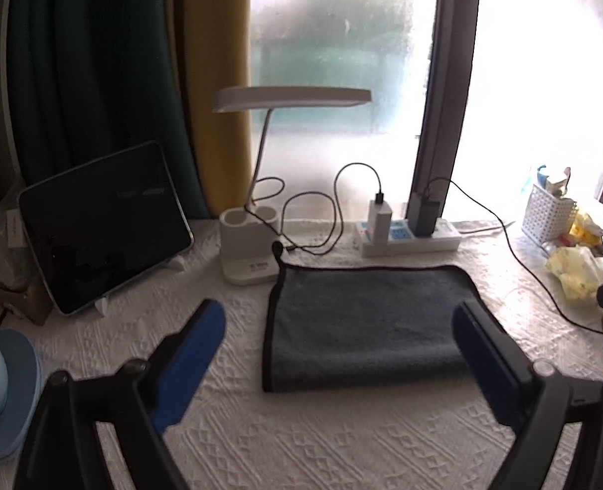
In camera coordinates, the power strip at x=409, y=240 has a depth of 19.2 inches.
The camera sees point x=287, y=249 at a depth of 19.4 inches.
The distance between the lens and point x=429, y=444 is 9.2 inches.
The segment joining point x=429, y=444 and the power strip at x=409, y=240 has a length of 13.2 inches.
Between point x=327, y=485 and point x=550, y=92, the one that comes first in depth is point x=327, y=485.
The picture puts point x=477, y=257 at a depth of 19.0 inches.
